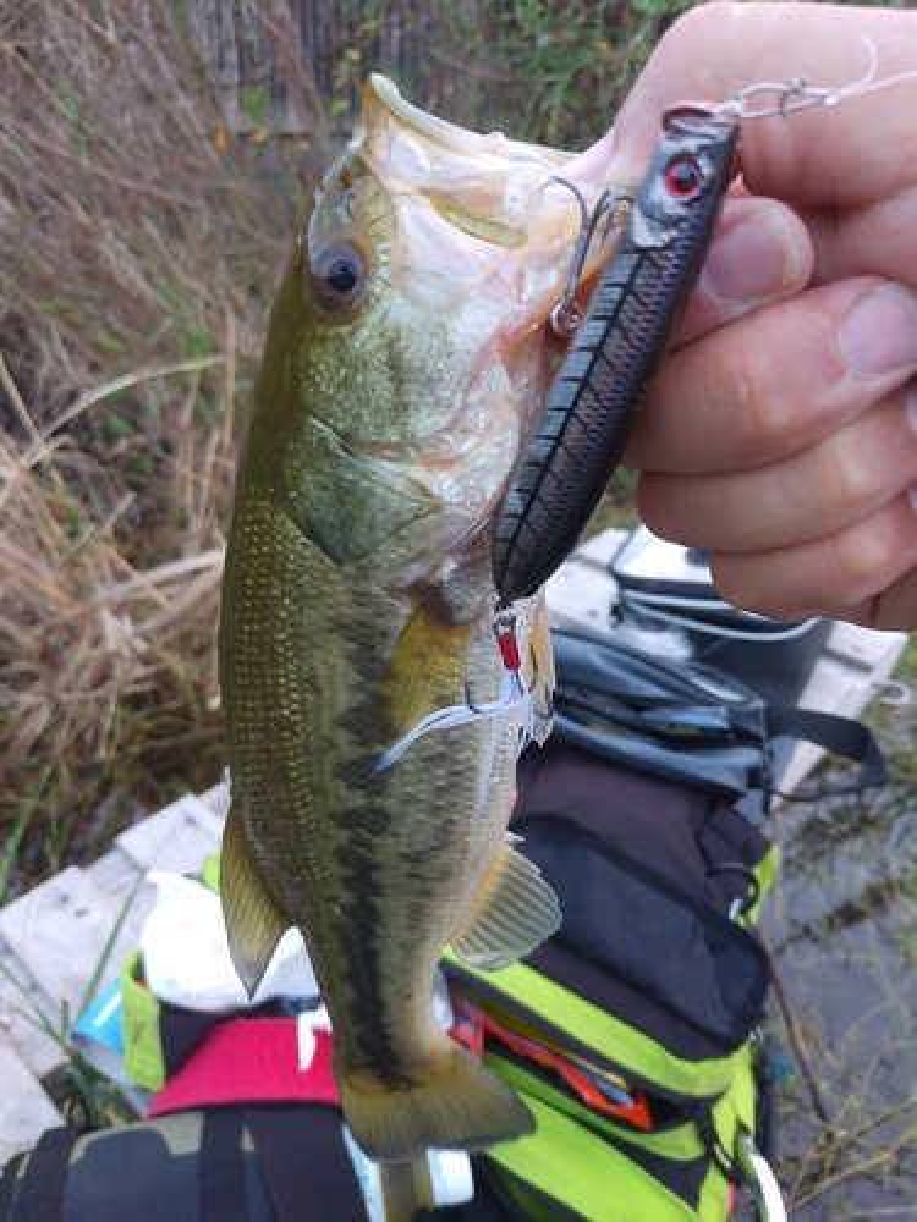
Estimate how far from the lens the black topwater lure near [617, 350] is. The range from the camera to the black topwater lure near [617, 350] is 0.174 m.
Check whether point [786, 35] lies at a greater depth than the fish. Write 1 for yes and 0 for no. 0
How much distance separates the camera from point [321, 255]? The photo places point [321, 255] at a depth of 0.207 m.
